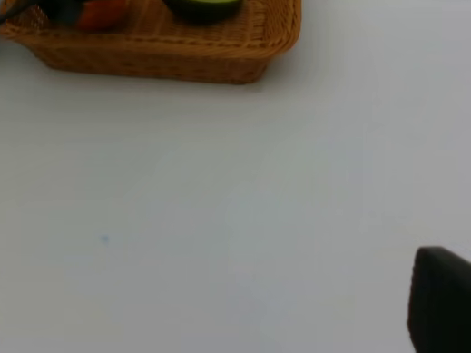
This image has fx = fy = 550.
Operator: whats the distance gripper tips -> the tan basket at (153, 44)
Robot: 39.5 cm.
